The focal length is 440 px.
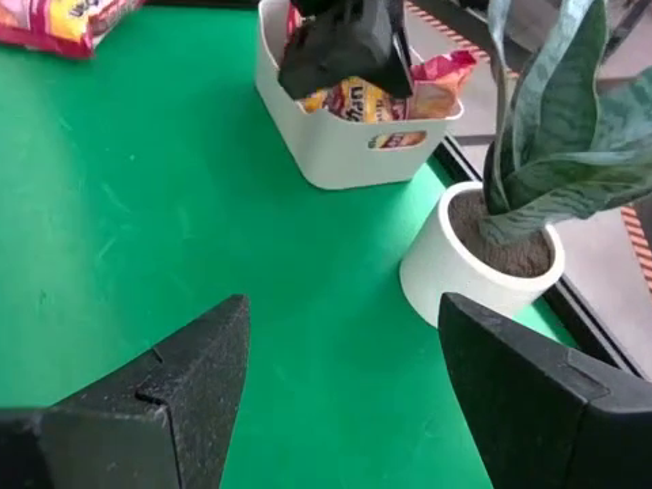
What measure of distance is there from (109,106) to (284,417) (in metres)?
0.313

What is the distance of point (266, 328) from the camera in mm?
296

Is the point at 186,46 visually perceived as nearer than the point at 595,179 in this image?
No

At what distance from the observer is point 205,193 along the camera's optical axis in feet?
1.176

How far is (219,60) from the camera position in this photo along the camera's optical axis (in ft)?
1.601

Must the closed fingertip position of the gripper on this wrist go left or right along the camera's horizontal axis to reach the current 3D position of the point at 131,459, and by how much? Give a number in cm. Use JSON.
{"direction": "left", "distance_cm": 2.8}

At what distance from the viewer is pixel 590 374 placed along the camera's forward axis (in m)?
0.070

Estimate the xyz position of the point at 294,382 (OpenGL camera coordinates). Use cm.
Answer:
(-2.0, -8.6, -27.8)

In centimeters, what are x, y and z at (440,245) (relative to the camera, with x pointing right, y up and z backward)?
(7.5, 0.0, -29.6)

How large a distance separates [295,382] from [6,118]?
31.5 cm

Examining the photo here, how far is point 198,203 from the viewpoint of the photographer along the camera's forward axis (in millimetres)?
350

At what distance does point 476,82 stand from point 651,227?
1117 millimetres

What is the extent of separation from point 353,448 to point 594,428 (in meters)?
0.222

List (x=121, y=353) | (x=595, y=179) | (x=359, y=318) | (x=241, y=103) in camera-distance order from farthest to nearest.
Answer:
(x=241, y=103)
(x=359, y=318)
(x=121, y=353)
(x=595, y=179)

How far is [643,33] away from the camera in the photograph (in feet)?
11.205

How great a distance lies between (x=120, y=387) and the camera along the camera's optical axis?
63 millimetres

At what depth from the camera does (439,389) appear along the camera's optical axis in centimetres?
30.1

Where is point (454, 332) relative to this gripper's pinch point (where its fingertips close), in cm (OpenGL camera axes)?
(2.2, -0.2, 0.7)

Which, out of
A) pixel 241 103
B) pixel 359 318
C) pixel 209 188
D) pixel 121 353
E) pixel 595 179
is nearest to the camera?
pixel 595 179

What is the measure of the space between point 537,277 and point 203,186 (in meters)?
0.257

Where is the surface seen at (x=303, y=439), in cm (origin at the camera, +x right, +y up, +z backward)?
(-1.3, -11.3, -25.8)

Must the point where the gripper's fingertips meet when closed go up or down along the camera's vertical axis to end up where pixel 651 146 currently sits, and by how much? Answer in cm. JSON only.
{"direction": "up", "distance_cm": 6.1}

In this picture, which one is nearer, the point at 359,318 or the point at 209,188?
the point at 359,318

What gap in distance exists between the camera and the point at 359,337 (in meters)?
0.310

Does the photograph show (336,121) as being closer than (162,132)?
Yes

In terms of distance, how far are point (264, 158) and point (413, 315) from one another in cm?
19.1

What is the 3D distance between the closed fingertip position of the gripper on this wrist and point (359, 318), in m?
0.214
